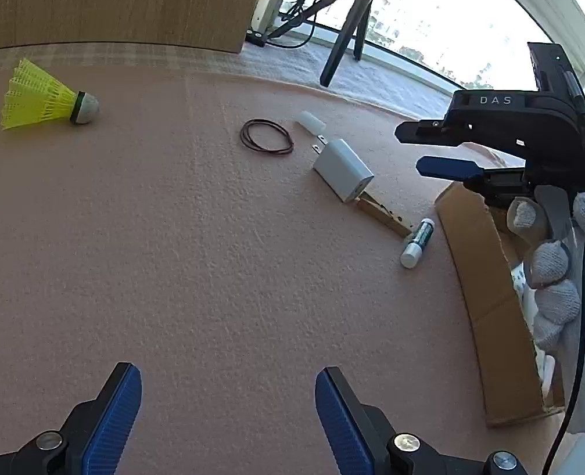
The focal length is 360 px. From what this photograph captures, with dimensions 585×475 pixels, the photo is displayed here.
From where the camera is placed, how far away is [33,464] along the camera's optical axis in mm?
50

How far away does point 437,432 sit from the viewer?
23.2 cm

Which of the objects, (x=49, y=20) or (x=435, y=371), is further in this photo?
(x=49, y=20)

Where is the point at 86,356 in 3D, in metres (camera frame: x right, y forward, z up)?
(-0.111, 0.164, -0.064)

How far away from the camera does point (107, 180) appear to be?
0.765ft

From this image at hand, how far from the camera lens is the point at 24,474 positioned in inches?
1.82

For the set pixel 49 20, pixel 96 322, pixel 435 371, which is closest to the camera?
pixel 96 322

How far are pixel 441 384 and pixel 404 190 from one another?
20.8 cm

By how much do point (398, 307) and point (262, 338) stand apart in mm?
125

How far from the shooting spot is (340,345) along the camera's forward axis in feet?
0.783

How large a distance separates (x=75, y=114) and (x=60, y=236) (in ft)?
0.368

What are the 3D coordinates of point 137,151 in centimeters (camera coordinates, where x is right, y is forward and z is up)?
(-12.0, 26.0, 7.1)

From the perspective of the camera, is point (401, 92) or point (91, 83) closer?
point (91, 83)

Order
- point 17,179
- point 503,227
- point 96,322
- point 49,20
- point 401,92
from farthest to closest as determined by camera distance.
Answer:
point 401,92, point 503,227, point 49,20, point 17,179, point 96,322

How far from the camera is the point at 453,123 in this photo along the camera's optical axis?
0.222m

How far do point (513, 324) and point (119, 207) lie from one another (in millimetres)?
328

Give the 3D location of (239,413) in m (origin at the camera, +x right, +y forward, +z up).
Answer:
(-0.028, 0.184, -0.099)

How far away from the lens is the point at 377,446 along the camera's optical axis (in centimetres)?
7.2

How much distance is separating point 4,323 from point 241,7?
0.419 meters

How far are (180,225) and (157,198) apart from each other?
28mm

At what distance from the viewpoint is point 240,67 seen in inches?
15.94

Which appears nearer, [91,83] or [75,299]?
[75,299]

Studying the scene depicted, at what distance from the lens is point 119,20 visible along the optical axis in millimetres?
329
